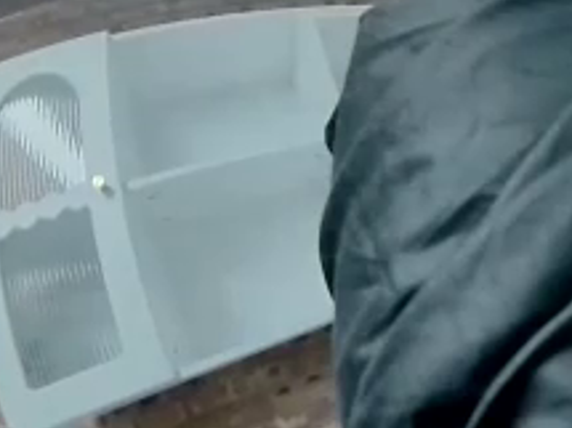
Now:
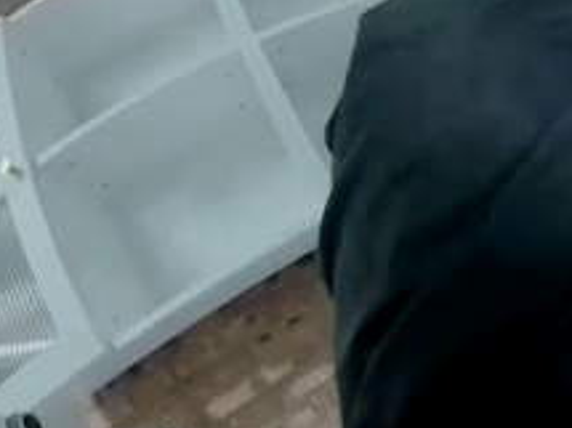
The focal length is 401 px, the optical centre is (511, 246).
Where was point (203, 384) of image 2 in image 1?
[215, 424]
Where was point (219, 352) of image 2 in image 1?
[238, 396]
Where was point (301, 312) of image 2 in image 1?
[322, 371]
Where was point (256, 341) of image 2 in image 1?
[275, 392]
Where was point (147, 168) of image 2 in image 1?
[210, 215]
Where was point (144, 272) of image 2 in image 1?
[188, 309]
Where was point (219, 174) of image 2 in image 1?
[275, 235]
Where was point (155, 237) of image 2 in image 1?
[204, 279]
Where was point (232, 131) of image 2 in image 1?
[293, 200]
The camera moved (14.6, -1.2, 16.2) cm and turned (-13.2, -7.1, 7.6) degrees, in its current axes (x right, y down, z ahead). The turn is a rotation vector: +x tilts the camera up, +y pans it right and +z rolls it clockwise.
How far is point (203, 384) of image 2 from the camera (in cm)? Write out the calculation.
Match in image 1: (215, 424)
Lens distortion: too large to triangulate
Depth ≈ 68.4 cm
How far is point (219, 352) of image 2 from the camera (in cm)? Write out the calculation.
Match in image 1: (238, 396)
Lens distortion: too large to triangulate
Depth ≈ 70.6 cm
